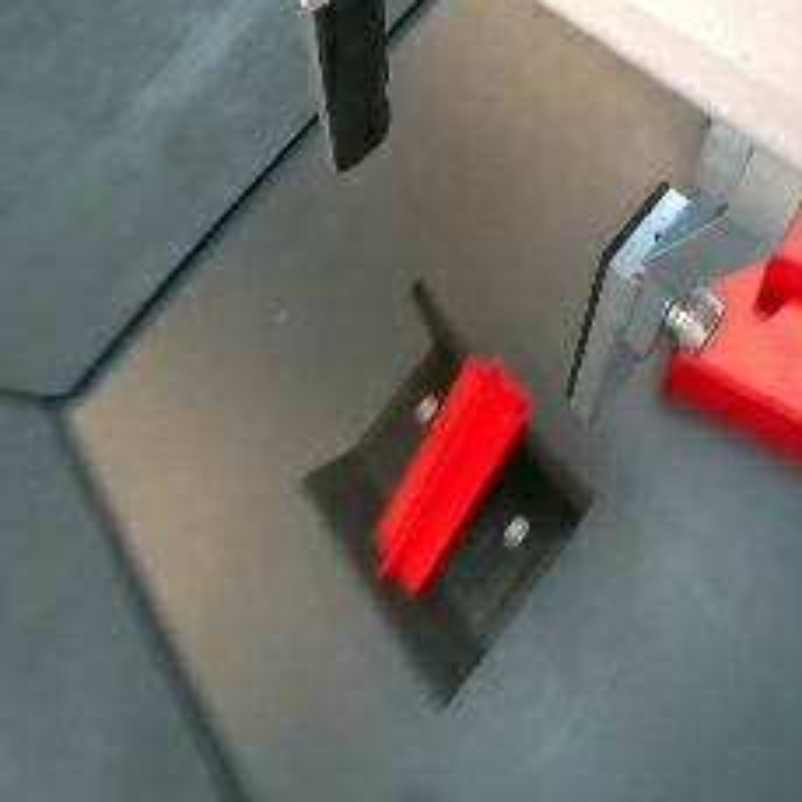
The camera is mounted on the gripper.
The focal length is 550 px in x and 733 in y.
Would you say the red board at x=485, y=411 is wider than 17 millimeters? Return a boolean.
True
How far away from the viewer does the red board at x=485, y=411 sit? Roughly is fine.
25 centimeters or so.
